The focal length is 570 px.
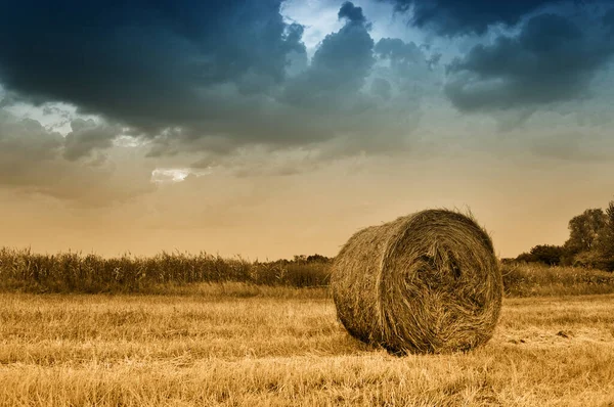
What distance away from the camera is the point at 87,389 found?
16.4 ft

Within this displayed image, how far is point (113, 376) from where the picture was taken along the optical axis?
5422 millimetres

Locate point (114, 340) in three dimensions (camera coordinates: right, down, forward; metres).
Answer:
(-2.98, 2.11, 8.84)

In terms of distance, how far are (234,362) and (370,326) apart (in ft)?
8.80

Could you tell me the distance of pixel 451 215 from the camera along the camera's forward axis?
30.7ft

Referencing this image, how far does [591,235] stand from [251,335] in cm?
5842

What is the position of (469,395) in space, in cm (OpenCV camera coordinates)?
(151, 178, 530)

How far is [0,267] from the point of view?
69.4 feet

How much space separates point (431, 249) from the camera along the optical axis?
8.80 meters

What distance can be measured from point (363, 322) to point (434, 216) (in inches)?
80.4

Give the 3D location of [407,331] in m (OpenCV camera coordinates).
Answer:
(1.47, 1.88, 8.36)

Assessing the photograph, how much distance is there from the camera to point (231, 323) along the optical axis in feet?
36.3

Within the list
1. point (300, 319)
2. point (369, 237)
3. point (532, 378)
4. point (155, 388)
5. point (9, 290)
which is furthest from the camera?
point (9, 290)

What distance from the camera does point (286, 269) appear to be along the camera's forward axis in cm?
2388

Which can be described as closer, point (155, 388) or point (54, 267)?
point (155, 388)

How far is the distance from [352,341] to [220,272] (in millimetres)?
15223

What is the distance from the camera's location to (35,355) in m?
7.26

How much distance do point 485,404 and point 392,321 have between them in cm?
319

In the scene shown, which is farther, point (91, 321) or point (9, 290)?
point (9, 290)

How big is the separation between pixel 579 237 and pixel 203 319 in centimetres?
5795

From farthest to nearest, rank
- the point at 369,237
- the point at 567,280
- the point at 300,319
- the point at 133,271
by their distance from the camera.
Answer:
the point at 567,280 > the point at 133,271 > the point at 300,319 > the point at 369,237

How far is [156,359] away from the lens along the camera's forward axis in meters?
7.18
